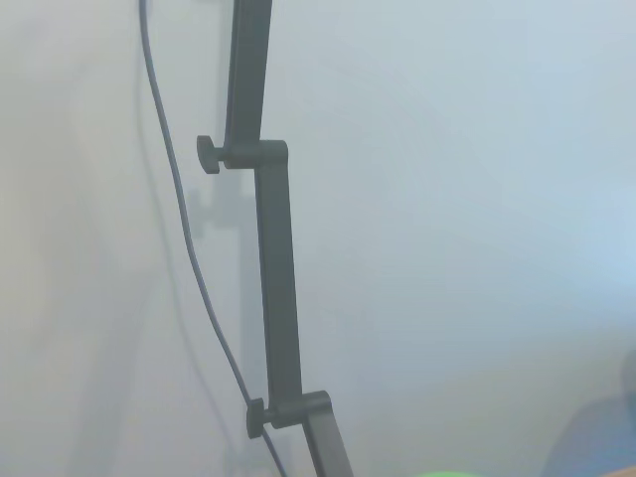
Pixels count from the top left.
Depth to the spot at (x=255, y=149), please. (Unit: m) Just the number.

0.516

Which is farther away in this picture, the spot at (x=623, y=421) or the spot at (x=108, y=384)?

spot at (x=623, y=421)

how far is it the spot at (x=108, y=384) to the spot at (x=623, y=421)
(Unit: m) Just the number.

0.848

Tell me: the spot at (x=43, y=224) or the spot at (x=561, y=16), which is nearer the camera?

spot at (x=43, y=224)

